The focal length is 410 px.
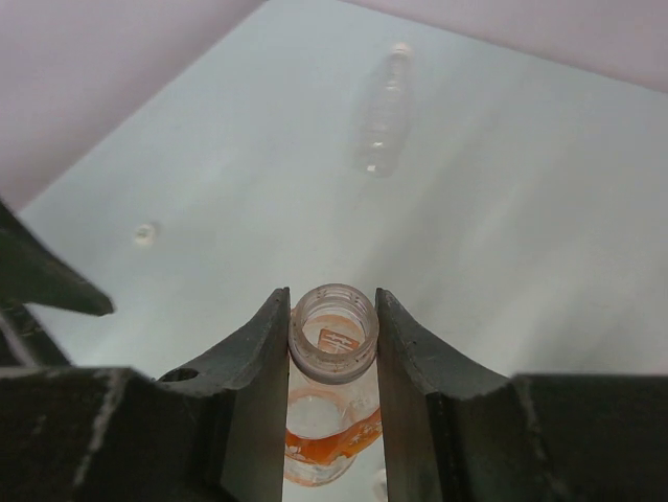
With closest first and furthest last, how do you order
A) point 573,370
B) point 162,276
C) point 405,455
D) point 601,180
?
point 405,455 < point 573,370 < point 601,180 < point 162,276

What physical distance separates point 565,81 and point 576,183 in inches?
6.83

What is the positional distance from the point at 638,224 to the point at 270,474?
480mm

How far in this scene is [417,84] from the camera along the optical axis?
595 millimetres

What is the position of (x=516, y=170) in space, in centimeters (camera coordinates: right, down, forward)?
(22.1, -9.7, 49.0)

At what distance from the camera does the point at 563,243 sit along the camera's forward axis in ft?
1.423

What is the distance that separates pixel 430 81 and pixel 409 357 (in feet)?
1.931

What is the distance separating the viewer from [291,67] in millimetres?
674

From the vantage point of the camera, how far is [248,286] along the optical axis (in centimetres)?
48.7

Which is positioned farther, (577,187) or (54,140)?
(54,140)

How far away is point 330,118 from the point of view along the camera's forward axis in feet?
1.957

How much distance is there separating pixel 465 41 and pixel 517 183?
279 millimetres

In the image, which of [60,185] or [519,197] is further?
[60,185]

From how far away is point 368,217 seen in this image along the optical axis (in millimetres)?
500

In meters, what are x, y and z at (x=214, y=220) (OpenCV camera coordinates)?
(-0.159, -0.041, 0.547)

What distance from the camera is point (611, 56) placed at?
1.723 ft

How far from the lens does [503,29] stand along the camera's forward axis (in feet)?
1.936
